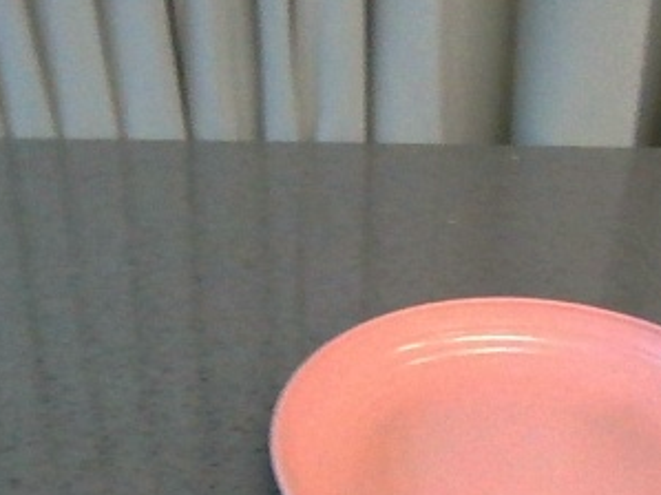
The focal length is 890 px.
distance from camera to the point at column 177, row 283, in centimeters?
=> Approximately 49 centimeters.
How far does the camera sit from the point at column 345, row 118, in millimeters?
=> Approximately 694 millimeters.
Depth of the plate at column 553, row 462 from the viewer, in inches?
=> Approximately 13 inches.
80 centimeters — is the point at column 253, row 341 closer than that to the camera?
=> Yes.
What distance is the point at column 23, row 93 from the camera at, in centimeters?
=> Approximately 70 centimeters.
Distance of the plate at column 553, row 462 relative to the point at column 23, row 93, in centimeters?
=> Approximately 53 centimeters.
